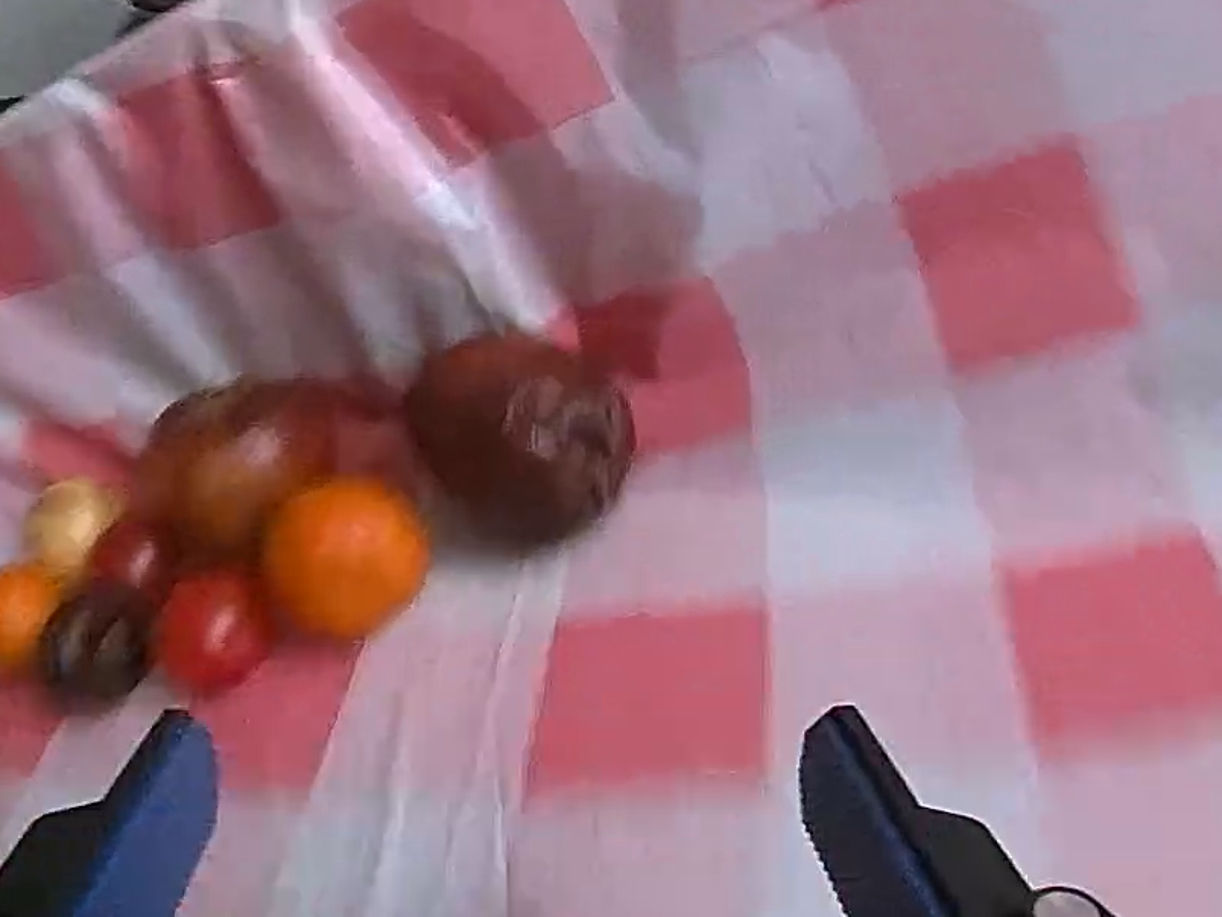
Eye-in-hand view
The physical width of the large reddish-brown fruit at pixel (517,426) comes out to 6.3 centimeters.
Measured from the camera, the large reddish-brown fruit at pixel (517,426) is 24.2 centimeters away.
